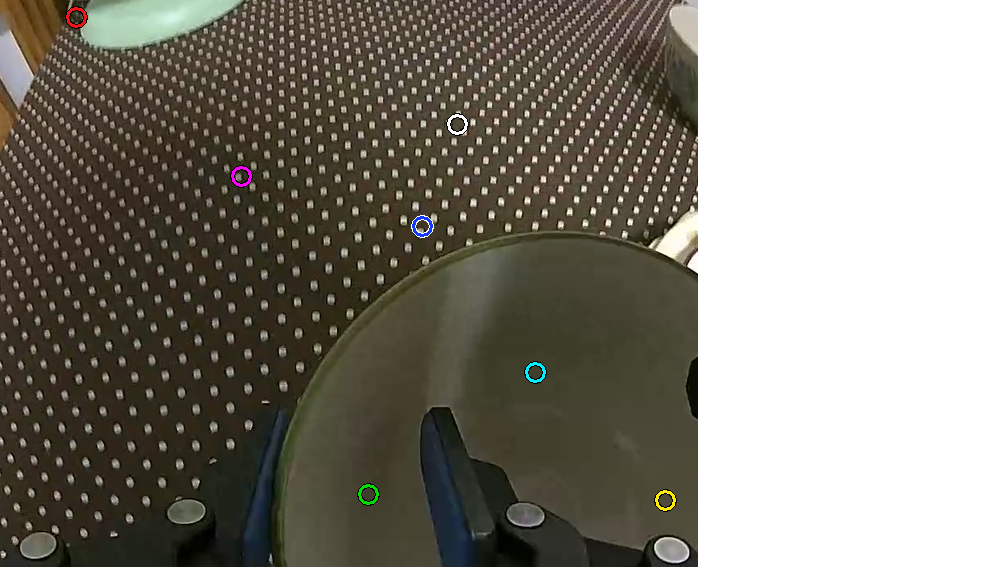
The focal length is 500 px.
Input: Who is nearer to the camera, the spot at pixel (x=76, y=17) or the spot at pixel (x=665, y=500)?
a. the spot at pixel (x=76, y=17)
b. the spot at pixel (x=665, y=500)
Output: b
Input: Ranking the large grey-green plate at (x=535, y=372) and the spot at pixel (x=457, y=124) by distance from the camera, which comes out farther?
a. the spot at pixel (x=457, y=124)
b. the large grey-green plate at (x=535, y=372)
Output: a
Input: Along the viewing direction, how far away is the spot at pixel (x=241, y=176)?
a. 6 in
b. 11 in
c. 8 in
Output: b
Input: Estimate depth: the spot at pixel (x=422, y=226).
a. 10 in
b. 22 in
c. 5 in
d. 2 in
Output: a
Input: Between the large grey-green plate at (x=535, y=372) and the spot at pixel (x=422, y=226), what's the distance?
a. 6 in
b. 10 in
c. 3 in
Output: a
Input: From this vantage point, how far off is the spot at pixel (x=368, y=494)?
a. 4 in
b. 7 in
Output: a
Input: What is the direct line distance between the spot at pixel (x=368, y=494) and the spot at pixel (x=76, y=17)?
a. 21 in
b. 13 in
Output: a
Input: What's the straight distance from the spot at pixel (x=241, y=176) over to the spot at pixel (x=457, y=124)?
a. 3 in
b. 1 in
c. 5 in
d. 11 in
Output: c
